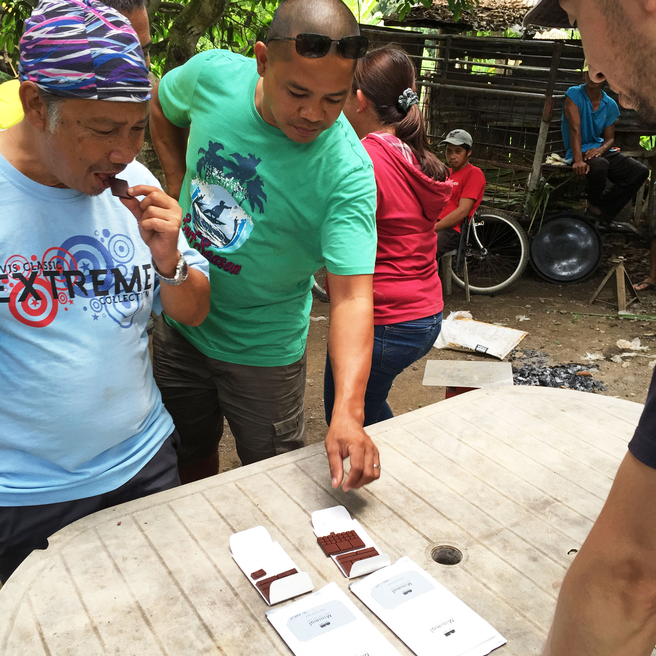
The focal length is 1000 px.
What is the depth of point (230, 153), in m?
1.692
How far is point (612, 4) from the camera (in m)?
1.101
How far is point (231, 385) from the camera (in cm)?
180.8
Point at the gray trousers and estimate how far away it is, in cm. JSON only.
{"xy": [229, 398], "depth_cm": 182.4}
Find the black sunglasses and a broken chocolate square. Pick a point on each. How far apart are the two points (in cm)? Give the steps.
Black sunglasses: at (325, 43), depth ≈ 152.9 cm
Broken chocolate square: at (339, 542), depth ≈ 141.4 cm
Difference in the image plane ≈ 73.9 cm
Depth difference = 152.9 - 141.4 = 11.5 cm
Distance = √(difference in the image plane² + depth difference²) = √(73.9² + 11.5²) = 74.8 cm
